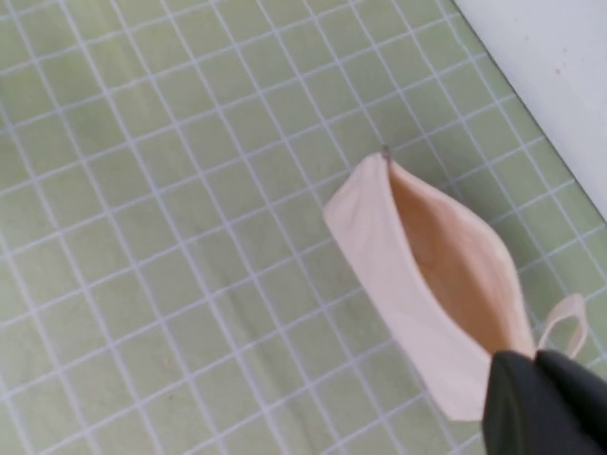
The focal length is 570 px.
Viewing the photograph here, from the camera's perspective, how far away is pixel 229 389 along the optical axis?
1.431 feet

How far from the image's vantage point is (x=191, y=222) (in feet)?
1.53

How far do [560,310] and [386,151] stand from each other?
205mm

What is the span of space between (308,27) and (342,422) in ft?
1.15

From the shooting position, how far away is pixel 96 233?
453 mm

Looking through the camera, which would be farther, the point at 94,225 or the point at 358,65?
the point at 358,65

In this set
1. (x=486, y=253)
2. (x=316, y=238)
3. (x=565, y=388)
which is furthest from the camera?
(x=316, y=238)

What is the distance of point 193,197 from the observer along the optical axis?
472 mm

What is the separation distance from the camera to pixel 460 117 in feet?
1.74

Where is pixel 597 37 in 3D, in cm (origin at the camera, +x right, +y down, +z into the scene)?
(23.0, -15.0, 43.7)

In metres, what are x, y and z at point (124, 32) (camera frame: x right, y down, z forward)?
(-0.150, -0.177, 0.504)

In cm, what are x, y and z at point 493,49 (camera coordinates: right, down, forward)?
(18.8, -17.6, 54.7)

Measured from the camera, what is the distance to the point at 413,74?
21.04 inches

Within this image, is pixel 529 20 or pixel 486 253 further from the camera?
pixel 529 20

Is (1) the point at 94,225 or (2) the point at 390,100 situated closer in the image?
(1) the point at 94,225

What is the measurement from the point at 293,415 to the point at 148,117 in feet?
0.89

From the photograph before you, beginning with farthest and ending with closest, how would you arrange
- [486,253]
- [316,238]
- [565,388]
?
[316,238]
[486,253]
[565,388]

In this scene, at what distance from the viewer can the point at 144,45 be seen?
50.3 centimetres

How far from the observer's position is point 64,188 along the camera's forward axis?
45.8cm

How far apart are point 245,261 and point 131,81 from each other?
0.18 m

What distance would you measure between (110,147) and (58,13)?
0.14 metres

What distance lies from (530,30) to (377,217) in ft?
0.77

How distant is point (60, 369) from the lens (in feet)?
1.39
